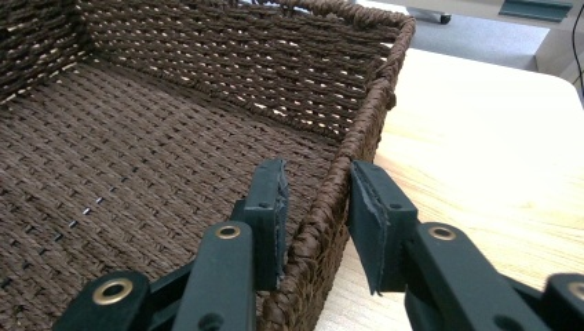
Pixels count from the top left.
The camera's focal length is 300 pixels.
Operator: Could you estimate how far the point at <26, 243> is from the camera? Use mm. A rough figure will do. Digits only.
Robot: 208
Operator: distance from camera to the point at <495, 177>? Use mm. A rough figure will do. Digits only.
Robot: 261
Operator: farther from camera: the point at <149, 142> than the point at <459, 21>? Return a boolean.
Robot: False
